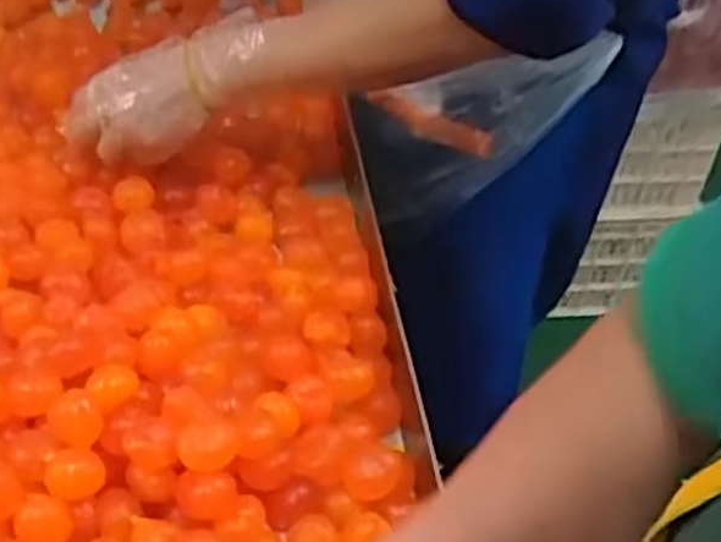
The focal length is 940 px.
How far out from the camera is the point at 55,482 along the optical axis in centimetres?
47.2

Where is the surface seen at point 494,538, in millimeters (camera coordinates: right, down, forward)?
(47, 97, 342)

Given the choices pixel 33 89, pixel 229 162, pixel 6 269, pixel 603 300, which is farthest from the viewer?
pixel 603 300

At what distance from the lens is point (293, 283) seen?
65.2 centimetres

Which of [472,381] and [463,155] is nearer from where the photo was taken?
[463,155]

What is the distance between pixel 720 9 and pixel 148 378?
1179mm

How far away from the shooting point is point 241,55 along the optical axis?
661 millimetres

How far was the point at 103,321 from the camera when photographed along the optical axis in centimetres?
57.3

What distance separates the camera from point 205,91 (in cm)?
68.2

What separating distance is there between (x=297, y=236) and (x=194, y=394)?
19.7 cm

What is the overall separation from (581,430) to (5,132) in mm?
580

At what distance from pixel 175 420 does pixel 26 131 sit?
1.262ft

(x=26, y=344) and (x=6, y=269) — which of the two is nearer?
(x=26, y=344)

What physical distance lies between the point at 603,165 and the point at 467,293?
0.597 feet

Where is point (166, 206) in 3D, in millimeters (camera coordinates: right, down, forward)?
(-149, -50, 708)

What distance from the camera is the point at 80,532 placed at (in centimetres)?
47.6

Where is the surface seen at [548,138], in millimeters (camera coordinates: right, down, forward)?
(152, -109, 809)

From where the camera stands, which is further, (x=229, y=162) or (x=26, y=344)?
(x=229, y=162)

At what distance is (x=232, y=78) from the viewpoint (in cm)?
67.3

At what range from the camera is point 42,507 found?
1.535 ft

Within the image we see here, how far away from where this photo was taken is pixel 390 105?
79.1 centimetres

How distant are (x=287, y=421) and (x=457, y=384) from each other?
17.34 inches

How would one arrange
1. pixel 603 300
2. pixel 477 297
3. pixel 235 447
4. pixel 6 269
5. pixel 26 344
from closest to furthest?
pixel 235 447 → pixel 26 344 → pixel 6 269 → pixel 477 297 → pixel 603 300
